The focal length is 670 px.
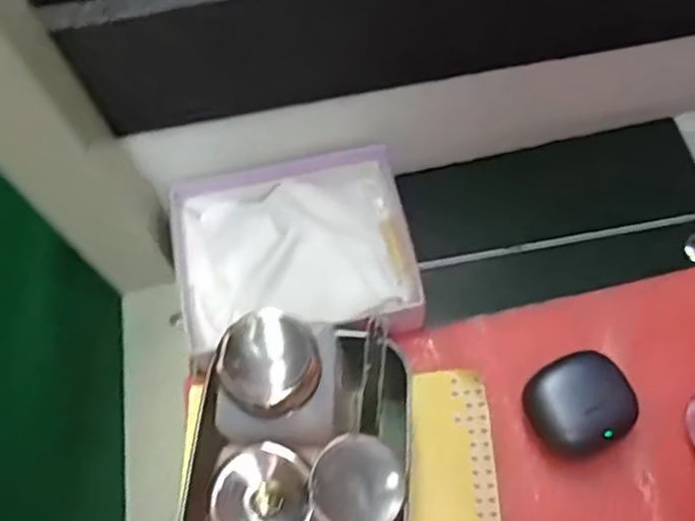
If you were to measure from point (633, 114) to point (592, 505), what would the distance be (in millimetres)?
263

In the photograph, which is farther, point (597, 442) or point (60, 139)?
point (597, 442)

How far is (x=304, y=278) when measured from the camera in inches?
15.45

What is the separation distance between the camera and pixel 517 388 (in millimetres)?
373

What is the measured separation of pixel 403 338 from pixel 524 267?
0.10 m

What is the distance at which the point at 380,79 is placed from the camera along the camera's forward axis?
37.0 centimetres

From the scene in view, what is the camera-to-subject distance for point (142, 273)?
1.306 feet

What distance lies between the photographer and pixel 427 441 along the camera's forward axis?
0.36 m

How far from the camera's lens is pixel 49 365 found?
45.9 cm

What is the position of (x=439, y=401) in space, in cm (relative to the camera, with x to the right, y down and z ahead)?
(5.1, 7.8, 36.6)

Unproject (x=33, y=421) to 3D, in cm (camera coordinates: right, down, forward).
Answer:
(-20.2, 10.4, 44.4)

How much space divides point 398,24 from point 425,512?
0.827 feet

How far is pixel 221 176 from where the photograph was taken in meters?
0.41

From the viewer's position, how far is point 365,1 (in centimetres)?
32.2

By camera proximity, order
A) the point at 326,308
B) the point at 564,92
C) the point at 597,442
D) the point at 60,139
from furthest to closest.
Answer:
the point at 564,92
the point at 326,308
the point at 597,442
the point at 60,139

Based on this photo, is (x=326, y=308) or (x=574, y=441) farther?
(x=326, y=308)

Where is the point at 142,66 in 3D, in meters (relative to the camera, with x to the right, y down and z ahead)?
(-0.100, -0.094, 0.332)

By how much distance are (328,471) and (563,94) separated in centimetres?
30.8

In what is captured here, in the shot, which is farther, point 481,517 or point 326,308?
point 326,308

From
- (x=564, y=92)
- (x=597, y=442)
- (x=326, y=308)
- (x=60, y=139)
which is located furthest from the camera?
(x=564, y=92)

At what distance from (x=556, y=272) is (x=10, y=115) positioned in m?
0.32

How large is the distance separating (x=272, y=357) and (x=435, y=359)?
13.3 centimetres

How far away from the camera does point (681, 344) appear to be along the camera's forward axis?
0.37m
